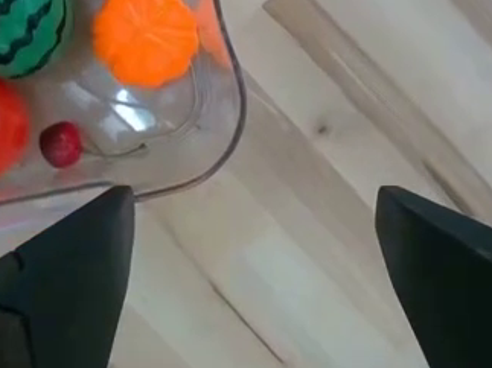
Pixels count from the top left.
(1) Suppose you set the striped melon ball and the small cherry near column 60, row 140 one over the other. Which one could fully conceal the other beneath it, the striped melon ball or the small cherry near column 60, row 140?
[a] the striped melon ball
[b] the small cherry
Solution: a
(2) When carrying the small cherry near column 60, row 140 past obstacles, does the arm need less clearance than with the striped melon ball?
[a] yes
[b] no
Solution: a
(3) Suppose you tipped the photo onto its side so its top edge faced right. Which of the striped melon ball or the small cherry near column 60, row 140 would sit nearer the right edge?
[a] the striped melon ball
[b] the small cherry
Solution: a
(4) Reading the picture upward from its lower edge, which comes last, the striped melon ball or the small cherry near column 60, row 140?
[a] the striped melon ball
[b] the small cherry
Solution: a
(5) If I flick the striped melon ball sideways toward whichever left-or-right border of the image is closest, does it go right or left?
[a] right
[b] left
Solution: b
